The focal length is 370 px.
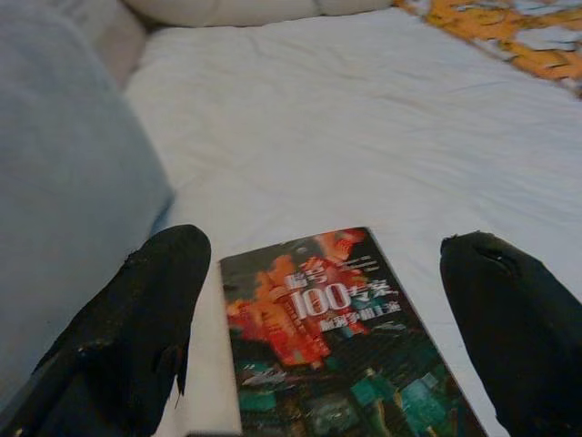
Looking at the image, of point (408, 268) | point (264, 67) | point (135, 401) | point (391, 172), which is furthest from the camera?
point (264, 67)

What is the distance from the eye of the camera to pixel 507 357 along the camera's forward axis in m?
0.071

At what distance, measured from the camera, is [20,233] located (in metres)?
0.174

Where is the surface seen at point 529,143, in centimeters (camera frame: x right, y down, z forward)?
(31.0, -10.2, 48.4)

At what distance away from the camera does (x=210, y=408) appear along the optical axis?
232 mm

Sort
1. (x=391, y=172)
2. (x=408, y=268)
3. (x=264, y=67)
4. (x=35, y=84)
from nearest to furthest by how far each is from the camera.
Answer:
1. (x=35, y=84)
2. (x=408, y=268)
3. (x=391, y=172)
4. (x=264, y=67)

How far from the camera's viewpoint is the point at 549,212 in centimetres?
38.0

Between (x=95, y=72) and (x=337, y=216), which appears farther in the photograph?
(x=337, y=216)

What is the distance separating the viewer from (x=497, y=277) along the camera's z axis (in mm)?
75

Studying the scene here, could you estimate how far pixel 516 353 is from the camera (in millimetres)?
69

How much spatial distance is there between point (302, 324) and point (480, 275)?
0.668 feet

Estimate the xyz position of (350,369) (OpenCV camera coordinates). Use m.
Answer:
(0.037, 0.100, 0.247)

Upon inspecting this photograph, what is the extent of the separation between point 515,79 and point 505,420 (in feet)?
2.362

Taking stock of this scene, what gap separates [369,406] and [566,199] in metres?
0.329

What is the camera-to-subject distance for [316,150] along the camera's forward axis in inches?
18.81

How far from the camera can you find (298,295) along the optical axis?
29.0cm

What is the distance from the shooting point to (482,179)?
0.425 m

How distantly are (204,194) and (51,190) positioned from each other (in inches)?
8.34

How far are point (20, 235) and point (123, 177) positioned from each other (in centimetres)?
11.4

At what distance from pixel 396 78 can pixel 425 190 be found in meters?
0.330

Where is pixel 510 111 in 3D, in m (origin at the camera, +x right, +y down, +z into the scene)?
(0.324, -0.165, 0.551)

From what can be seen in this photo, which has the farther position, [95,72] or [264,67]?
[264,67]

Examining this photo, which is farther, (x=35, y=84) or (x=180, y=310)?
(x=35, y=84)
